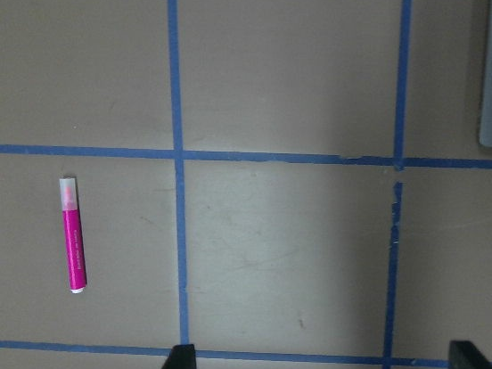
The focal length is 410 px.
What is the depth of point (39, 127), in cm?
45.4
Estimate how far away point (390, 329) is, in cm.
48.8
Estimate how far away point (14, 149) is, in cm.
46.0
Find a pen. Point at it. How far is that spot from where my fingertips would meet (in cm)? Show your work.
Where the fingertips would meet: at (319, 351), depth ≈ 16.0 cm
Pen: at (72, 225), depth ≈ 46.6 cm
Forward = object depth − fingertip depth = 46.6 − 16.0 = 30.6 cm
Right of the fingertips ≈ -25.5 cm
Down from the fingertips ≈ -3.2 cm
Total distance = √(forward² + right² + down²) = √(30.6² + (-25.5)² + (-3.2)²) = 40.0 cm
